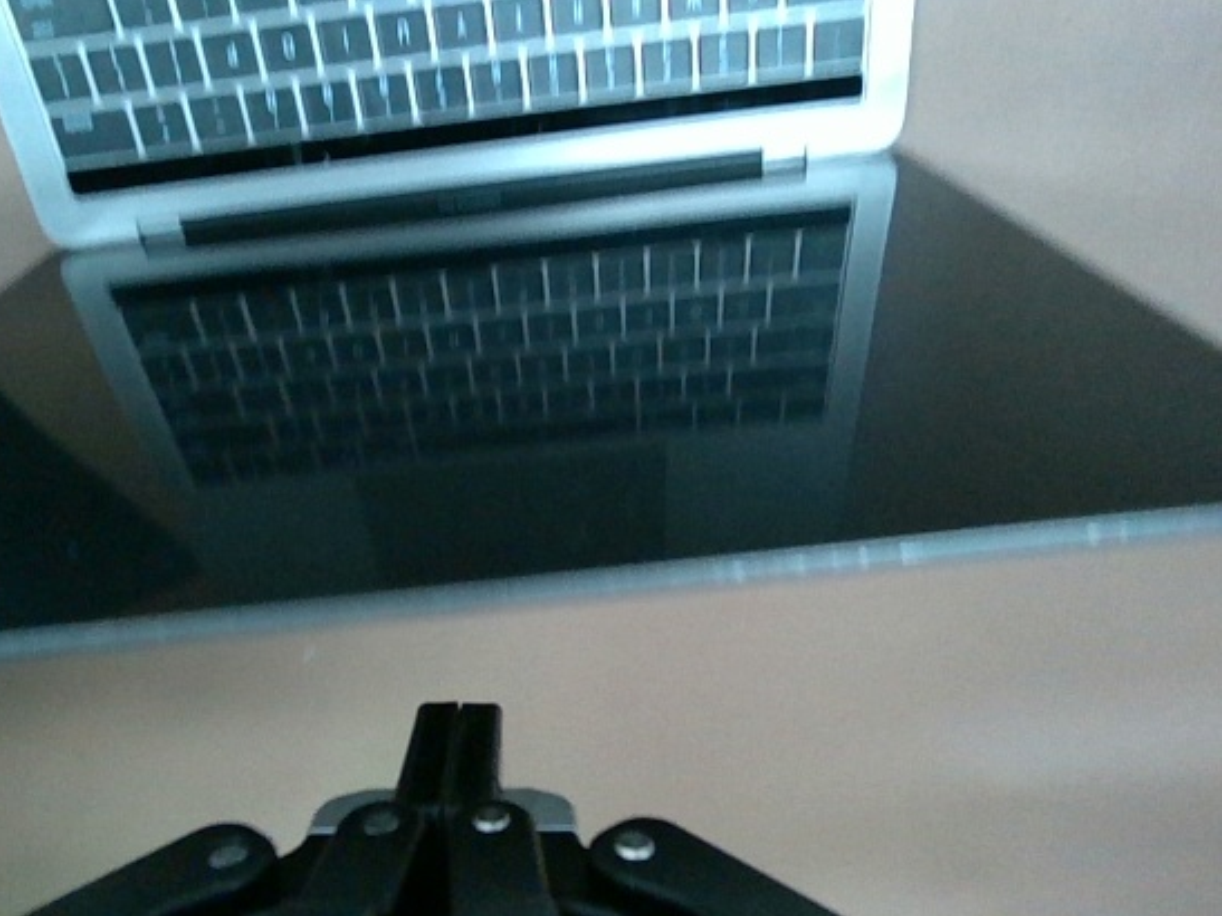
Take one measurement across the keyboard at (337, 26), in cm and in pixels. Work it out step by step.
Actual size ≈ 27.2 cm
Endpoints: (18, 26), (865, 26)
Size in pixels = 865 - 18 = 847 px
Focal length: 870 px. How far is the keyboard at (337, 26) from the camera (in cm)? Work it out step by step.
Depth = focal length · actual size / size in pixels = 870 · 27.2 / 847 = 27.9 cm
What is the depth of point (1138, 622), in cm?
40.6
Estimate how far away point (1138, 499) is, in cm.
12.7
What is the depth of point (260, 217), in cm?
30.4
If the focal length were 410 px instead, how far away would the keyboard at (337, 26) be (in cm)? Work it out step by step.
Depth = focal length · actual size / size in pixels = 410 · 27.2 / 847 = 13.2 cm
